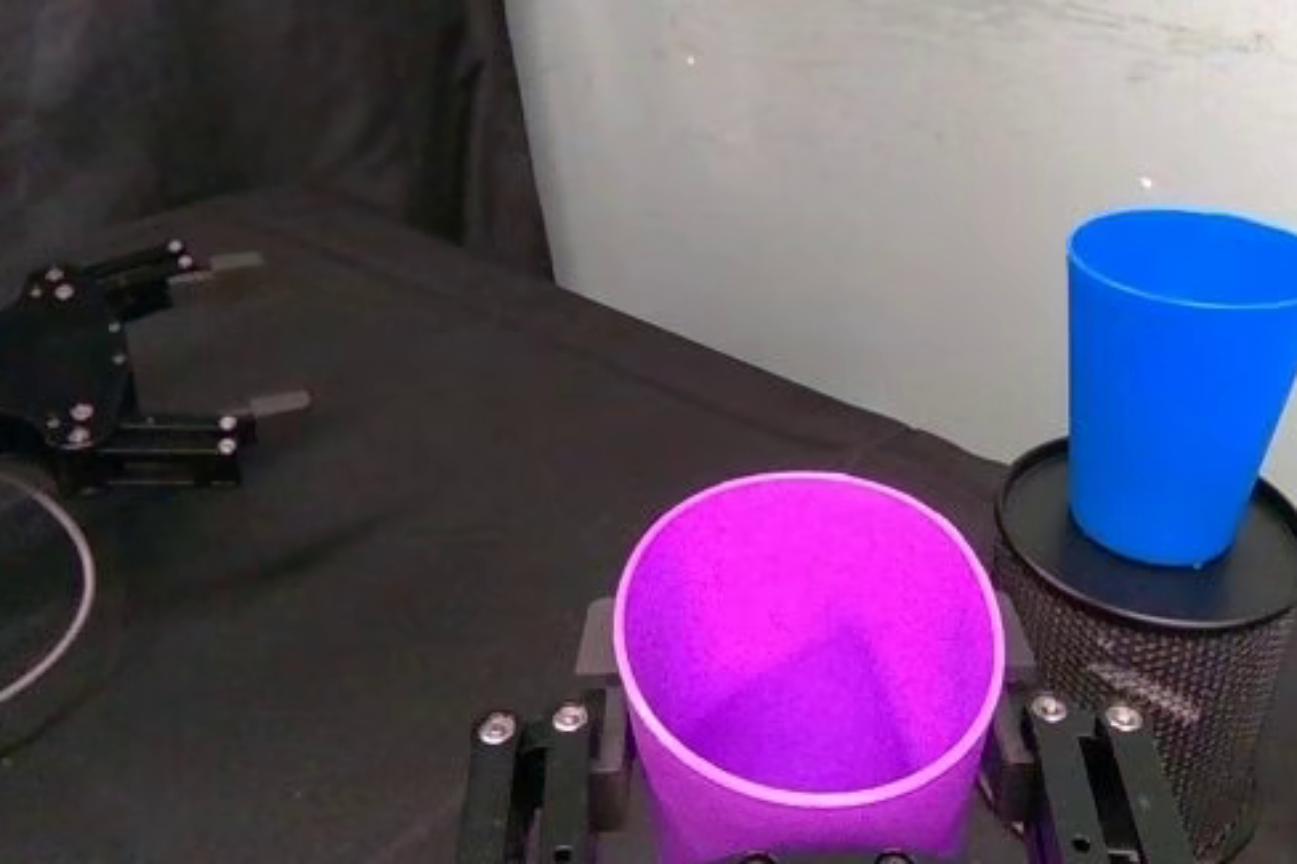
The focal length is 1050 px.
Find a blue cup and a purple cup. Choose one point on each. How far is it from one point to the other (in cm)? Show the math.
Blue cup: at (1194, 309), depth ≈ 23.9 cm
Purple cup: at (806, 620), depth ≈ 16.5 cm
Difference in the image plane ≈ 10.6 cm
Depth difference = 23.9 − 16.5 = 7.4 cm
Total distance = √(difference in the image plane² + depth difference²) = √(10.6² + 7.4²) = 12.9 cm
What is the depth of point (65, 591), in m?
0.42
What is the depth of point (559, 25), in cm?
103.1
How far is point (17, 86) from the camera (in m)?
0.73
